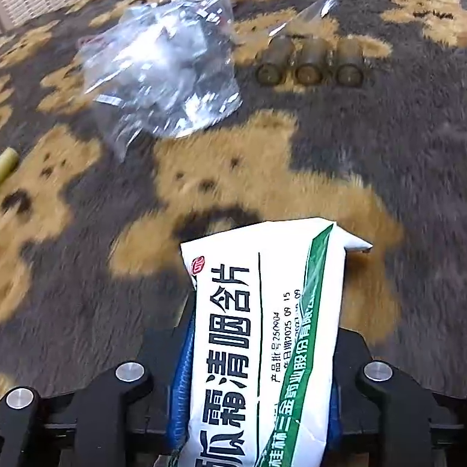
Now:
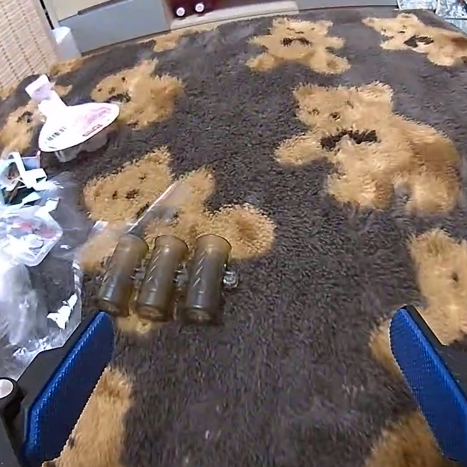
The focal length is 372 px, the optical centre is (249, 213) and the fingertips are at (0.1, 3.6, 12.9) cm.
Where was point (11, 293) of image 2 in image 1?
[169, 71]
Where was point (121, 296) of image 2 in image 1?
[280, 66]
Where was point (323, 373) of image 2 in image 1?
[447, 113]
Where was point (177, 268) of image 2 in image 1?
[326, 55]
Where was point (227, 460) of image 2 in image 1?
[388, 158]
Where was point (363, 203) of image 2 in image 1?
[451, 43]
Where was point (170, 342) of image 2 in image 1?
[325, 95]
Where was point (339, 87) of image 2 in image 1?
out of view
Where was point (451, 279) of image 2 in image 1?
out of view
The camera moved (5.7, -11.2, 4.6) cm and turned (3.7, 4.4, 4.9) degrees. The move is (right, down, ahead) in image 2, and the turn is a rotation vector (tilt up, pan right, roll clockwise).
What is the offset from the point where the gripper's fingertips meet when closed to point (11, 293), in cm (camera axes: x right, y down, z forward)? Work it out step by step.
In image 1: (169, 71)
Lens distortion: too large to triangulate
Estimated depth ≈ 16.8 cm
Right of the camera ≈ -12.9 cm
Down from the camera ≈ 4.4 cm
Offset = (right, down, depth) - fingertips = (-12.9, 4.4, 16.8) - (0.1, 3.6, 12.9) = (-13.0, 0.8, 3.9) cm
Between the fingers? no
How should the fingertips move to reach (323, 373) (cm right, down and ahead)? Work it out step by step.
In image 1: (447, 113)
Lens distortion: too large to triangulate
Estimated depth ≈ 13.4 cm
Right of the camera ≈ 2.9 cm
Down from the camera ≈ 6.3 cm
Offset = (right, down, depth) - fingertips = (2.9, 6.3, 13.4) - (0.1, 3.6, 12.9) = (2.8, 2.7, 0.5) cm
Between the fingers? no
